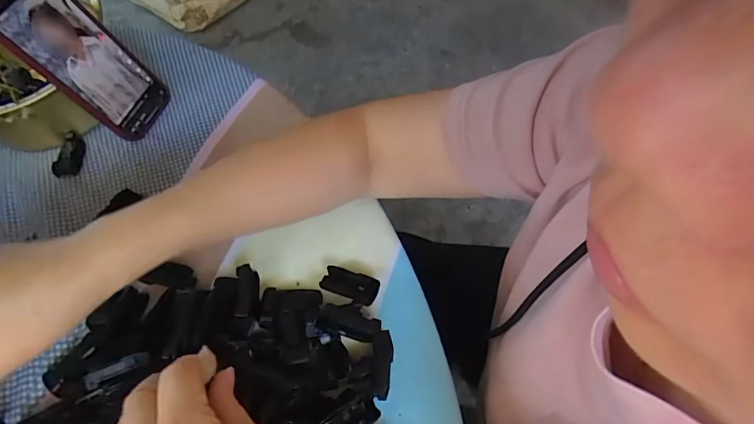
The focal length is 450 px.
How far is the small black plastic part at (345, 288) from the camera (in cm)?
35.9
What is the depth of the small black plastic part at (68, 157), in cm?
45.5
